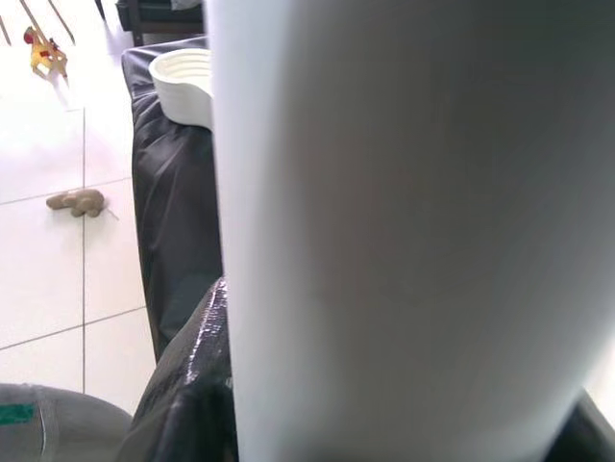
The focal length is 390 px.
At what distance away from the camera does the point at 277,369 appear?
6.0 centimetres

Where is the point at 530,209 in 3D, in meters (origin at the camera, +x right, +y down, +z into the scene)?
(0.028, -0.002, 0.048)

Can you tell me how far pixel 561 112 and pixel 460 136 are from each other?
1.2 cm

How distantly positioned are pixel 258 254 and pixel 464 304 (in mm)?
29

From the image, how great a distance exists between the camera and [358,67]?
43 mm

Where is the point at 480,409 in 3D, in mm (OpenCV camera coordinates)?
(27, 29, 60)

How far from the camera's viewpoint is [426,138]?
0.147 ft

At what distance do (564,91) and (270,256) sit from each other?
0.041 m

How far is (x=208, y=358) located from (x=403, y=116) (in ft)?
0.164

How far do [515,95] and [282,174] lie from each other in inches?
1.13

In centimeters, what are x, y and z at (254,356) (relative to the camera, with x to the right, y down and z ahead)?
(-0.9, 2.1, 6.2)

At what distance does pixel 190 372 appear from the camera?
2.55 inches

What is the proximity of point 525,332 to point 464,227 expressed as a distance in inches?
0.77

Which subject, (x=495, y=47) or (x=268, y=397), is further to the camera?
(x=268, y=397)

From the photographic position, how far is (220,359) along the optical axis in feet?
0.217

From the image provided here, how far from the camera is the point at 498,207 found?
47 mm

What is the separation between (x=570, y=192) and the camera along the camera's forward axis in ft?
0.155

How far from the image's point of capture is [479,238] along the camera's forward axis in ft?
0.159

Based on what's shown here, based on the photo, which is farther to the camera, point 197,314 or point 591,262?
point 197,314

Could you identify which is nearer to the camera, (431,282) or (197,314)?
(431,282)

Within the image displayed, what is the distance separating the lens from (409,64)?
0.138 feet
